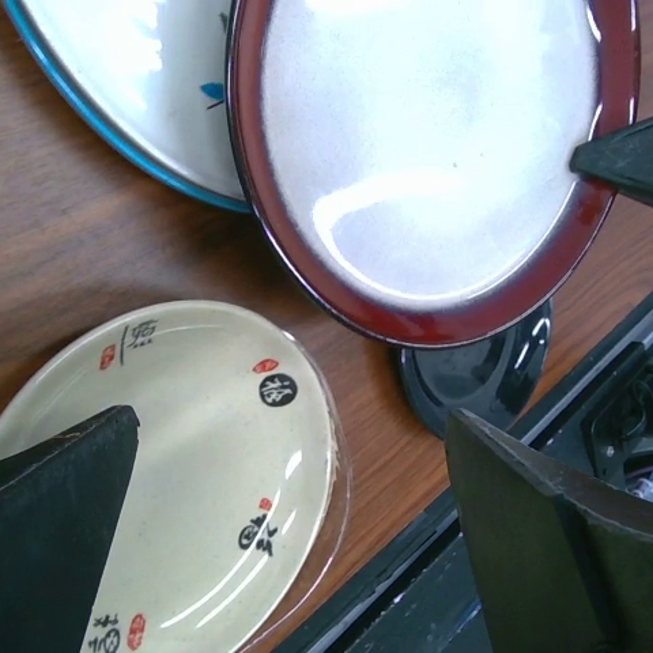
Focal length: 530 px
**Question:** remaining fingertip advance to the maroon-rimmed plate near <408, 132>? A rough figure will do. Answer in a sentence.
**Answer:** Moving straight along its axis, the tool tip reaches the level of the maroon-rimmed plate near <408, 132> after 13 centimetres.

**Question:** Is my end effector aligned on the maroon-rimmed plate near <408, 132> inside 2 centimetres? (yes/no)
**Answer:** no

